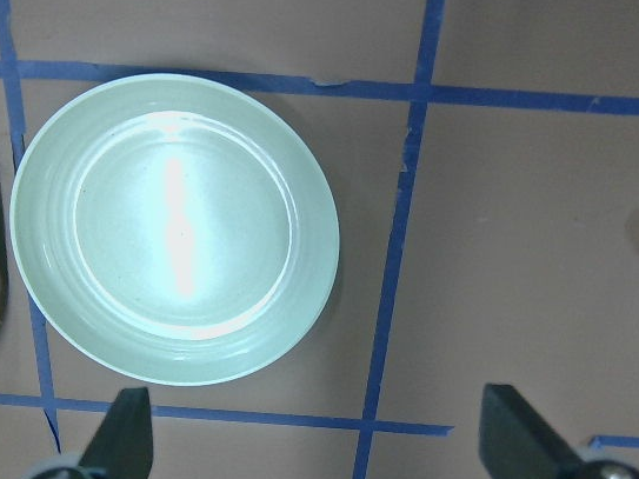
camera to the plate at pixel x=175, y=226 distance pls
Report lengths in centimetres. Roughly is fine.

That's 35 centimetres.

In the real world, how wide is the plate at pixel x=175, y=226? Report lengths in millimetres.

195 millimetres wide.

